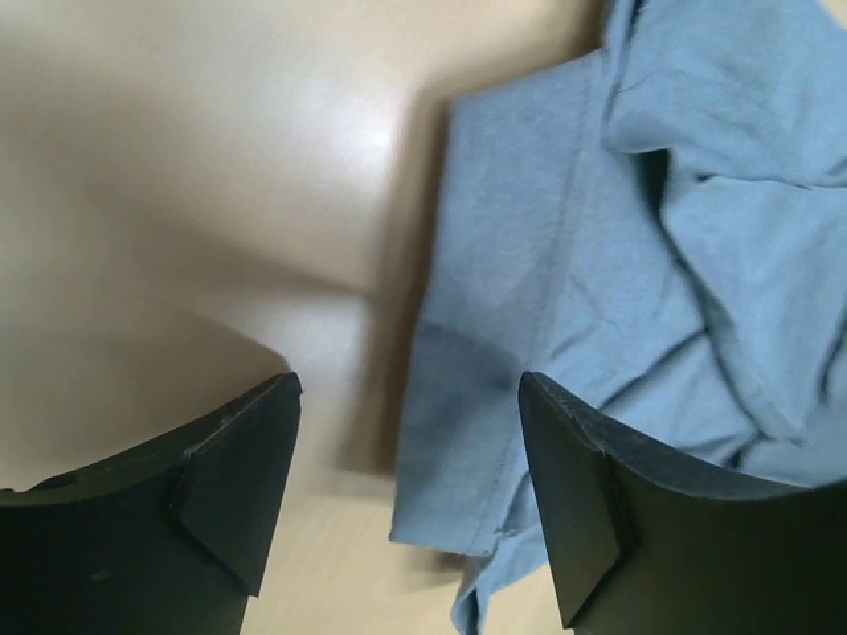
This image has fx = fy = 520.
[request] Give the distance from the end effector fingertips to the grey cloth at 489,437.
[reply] 0.034 m.
